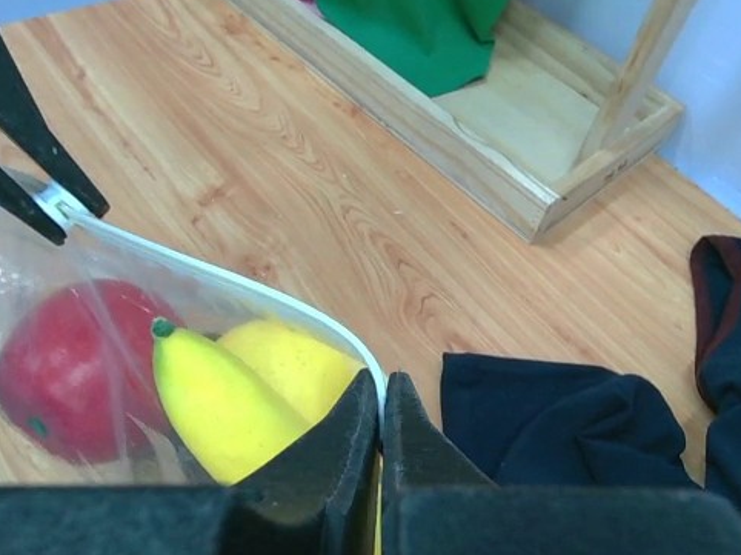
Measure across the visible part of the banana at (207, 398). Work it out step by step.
True size ≈ 2.9 cm
Opposite edges: (176, 431), (242, 363)
Size in the image = √((242 − 176)² + (431 − 363)²) = 95 px
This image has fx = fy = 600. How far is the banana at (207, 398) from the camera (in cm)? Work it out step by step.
Depth = focal length × true size ÷ size in the image = 600 × 2.9 ÷ 95 = 18.3 cm
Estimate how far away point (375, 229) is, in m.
0.522
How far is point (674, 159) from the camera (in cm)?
64.7
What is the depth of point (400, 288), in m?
0.491
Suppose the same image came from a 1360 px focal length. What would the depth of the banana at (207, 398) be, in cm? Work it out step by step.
Depth = focal length × true size ÷ size in the image = 1360 × 2.9 ÷ 95 = 41.5 cm
